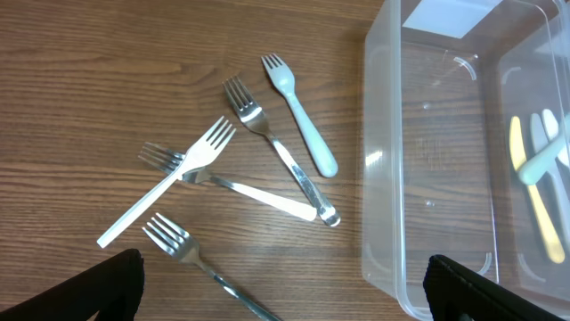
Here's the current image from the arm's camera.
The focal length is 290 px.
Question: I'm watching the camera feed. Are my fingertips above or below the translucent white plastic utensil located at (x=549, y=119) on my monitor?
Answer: below

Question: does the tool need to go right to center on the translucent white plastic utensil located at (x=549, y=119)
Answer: yes

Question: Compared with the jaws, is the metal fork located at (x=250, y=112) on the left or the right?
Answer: left

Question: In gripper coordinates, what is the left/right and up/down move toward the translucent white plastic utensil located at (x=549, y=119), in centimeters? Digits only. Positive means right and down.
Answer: (28.2, 2.3)

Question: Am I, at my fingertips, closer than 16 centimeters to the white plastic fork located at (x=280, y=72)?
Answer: no

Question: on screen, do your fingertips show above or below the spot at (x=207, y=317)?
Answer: above

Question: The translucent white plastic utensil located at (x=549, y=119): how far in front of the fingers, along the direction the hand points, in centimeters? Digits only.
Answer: 22.4

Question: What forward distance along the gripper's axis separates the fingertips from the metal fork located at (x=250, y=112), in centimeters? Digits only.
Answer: 23.5

